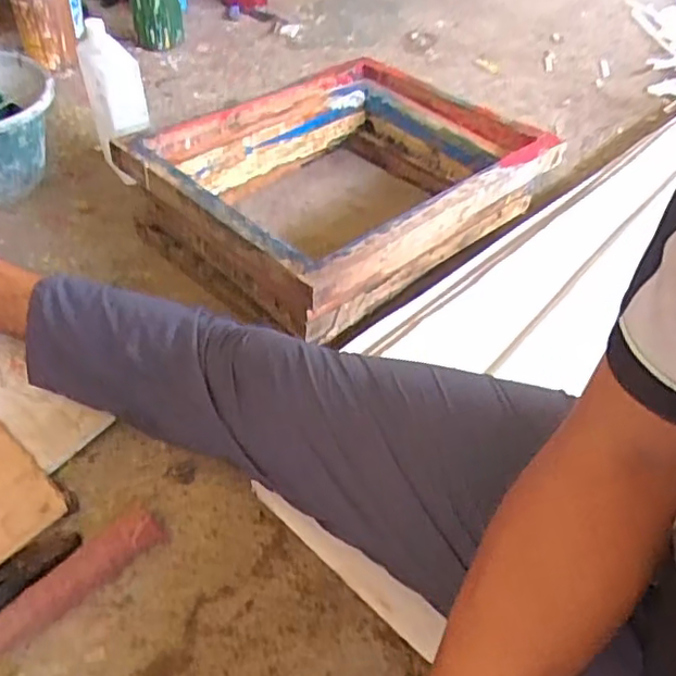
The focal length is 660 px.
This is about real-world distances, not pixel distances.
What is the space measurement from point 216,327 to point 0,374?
31.1 cm

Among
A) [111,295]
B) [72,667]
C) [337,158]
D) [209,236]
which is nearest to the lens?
[72,667]

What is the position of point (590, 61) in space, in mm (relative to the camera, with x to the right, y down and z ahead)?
(502, -547, 1375)

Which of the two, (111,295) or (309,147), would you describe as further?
(309,147)

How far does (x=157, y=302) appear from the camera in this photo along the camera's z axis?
2.336ft

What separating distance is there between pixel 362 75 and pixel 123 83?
0.360 meters

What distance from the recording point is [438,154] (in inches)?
41.13

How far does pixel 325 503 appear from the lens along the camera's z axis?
568mm

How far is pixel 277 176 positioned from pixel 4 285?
46.4cm

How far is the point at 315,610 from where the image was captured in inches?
24.85

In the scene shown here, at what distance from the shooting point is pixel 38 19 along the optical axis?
3.920 feet

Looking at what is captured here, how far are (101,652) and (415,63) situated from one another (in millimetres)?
1202

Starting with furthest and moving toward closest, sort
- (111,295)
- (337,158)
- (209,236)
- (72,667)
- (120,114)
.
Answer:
1. (337,158)
2. (120,114)
3. (209,236)
4. (111,295)
5. (72,667)

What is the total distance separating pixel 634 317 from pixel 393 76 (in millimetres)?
813

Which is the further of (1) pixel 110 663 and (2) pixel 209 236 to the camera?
(2) pixel 209 236

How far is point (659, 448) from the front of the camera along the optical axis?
34.7cm

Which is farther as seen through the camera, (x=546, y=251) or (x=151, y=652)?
(x=546, y=251)

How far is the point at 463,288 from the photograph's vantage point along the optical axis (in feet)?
2.837

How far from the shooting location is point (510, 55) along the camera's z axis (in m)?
1.363

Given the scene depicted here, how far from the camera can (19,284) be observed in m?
0.761

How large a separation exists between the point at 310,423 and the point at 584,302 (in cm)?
43.6

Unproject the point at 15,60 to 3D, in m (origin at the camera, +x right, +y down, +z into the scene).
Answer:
(-0.472, -0.405, 0.989)

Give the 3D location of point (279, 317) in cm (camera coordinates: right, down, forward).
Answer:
(-7.4, -2.5, 84.6)
